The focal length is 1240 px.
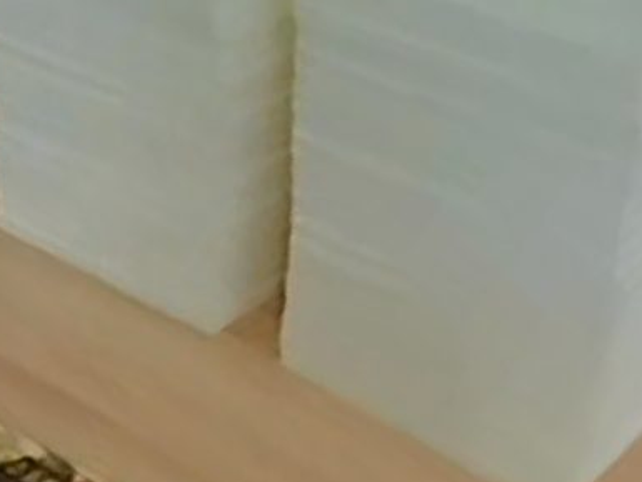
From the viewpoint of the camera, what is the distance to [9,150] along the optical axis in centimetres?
107.6

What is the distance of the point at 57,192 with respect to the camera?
1.053 meters

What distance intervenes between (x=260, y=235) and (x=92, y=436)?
0.631 ft

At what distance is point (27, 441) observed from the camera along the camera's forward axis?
855 millimetres

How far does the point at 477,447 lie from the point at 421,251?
0.145 m

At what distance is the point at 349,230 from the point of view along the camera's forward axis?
850 millimetres

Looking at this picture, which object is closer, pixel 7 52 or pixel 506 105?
pixel 506 105

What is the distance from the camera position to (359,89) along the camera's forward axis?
0.822m

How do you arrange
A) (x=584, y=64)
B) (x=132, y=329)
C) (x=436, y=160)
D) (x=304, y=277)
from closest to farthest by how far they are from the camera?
(x=584, y=64)
(x=436, y=160)
(x=304, y=277)
(x=132, y=329)

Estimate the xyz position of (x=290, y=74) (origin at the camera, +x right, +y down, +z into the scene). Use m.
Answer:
(-0.020, -0.117, 0.889)

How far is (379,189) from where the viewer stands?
827mm

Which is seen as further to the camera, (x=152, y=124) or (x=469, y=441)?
(x=152, y=124)

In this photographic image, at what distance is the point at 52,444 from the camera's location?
881 mm

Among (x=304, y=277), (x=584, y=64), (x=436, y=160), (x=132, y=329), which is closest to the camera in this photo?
(x=584, y=64)

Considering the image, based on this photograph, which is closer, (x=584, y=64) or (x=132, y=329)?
(x=584, y=64)

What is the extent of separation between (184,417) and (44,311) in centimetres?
18.9

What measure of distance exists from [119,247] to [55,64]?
15.0cm

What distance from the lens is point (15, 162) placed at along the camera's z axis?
107.7cm

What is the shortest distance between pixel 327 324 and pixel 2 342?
0.894 feet

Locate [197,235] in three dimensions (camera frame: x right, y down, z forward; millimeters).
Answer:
(-92, -3, 975)

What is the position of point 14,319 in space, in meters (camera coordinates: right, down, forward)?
(-0.237, 0.062, 1.018)

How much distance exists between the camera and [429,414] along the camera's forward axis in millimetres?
851

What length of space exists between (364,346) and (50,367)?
25.7 cm
